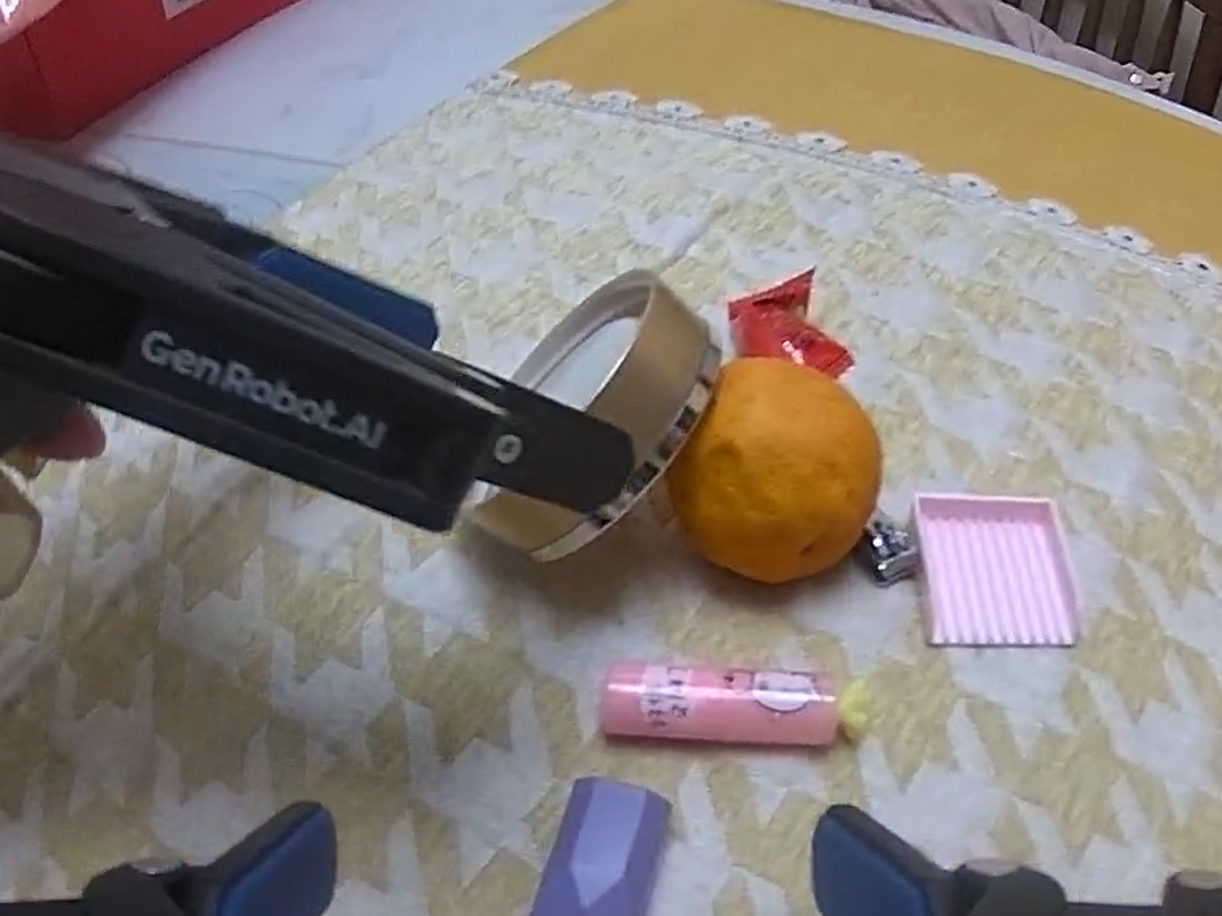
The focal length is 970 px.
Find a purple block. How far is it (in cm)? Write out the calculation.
Pixel: (588, 912)
Opposite edges: (548, 858), (653, 887)
Span in pixels = sqrt((653 - 548)^2 + (887 - 858)^2) = 109 px
True span ≈ 2.3 cm
Depth = focal length * true span / span in pixels = 970 * 2.3 / 109 = 20.5 cm
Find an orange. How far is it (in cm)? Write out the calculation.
Pixel: (777, 484)
Opposite edges: (730, 570), (831, 378)
Span in pixels = sqrt((831 - 730)^2 + (570 - 378)^2) = 217 px
True span ≈ 5.2 cm
Depth = focal length * true span / span in pixels = 970 * 5.2 / 217 = 23.2 cm
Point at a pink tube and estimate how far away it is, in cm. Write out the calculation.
Pixel: (653, 701)
Opposite edges: (601, 698), (841, 711)
Span in pixels = sqrt((841 - 601)^2 + (711 - 698)^2) = 240 px
True span ≈ 5.4 cm
Depth = focal length * true span / span in pixels = 970 * 5.4 / 240 = 21.8 cm
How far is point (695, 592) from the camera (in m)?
0.250
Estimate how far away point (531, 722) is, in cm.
23.1
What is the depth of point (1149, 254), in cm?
33.4
